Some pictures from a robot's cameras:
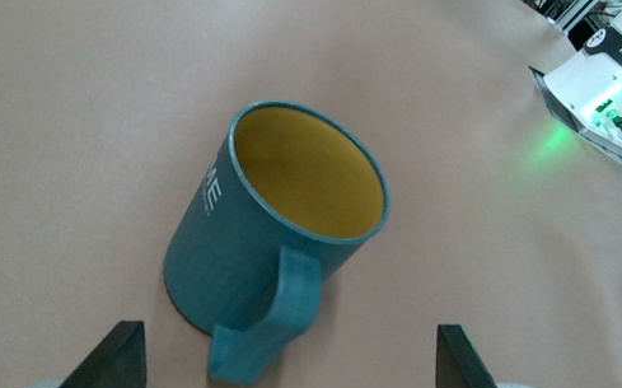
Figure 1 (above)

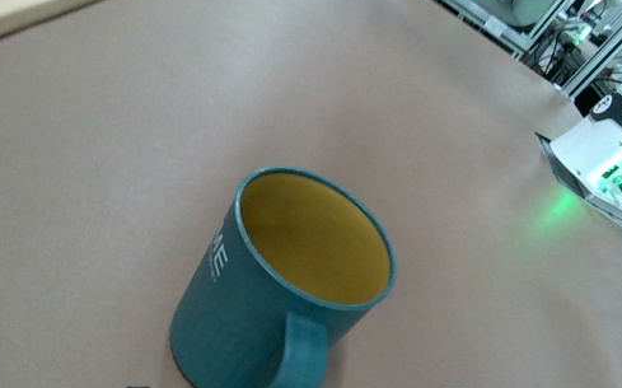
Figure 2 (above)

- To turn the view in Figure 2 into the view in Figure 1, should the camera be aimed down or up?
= down
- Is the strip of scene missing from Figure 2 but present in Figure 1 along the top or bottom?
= bottom
